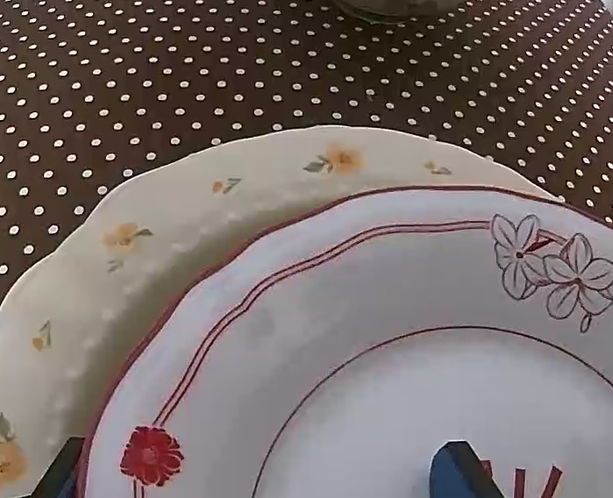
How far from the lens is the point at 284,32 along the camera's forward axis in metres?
0.245

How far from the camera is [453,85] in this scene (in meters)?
0.239

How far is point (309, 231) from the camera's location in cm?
12.4

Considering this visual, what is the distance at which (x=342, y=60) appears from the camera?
0.782 feet

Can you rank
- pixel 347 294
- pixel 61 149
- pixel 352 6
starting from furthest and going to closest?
pixel 352 6, pixel 61 149, pixel 347 294

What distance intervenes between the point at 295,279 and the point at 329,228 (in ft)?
0.048

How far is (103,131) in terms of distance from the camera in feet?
0.662

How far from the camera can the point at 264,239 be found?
0.396 ft

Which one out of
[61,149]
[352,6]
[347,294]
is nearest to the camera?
[347,294]

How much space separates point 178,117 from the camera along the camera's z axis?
0.687ft

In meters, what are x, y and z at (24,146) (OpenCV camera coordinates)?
(-0.113, -0.044, 0.195)

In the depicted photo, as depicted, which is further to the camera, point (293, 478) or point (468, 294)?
point (468, 294)

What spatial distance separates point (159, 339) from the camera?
0.346 ft

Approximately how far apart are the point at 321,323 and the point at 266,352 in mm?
15

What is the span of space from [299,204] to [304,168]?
0.040ft

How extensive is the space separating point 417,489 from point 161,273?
0.265ft

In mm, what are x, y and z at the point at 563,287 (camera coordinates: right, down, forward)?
(70, 9, 135)

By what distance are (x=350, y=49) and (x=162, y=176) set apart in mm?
138

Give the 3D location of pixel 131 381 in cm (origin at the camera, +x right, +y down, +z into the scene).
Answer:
(-3.4, 2.6, 10.0)

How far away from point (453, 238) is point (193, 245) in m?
0.066

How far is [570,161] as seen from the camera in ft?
0.739

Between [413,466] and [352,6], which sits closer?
[413,466]
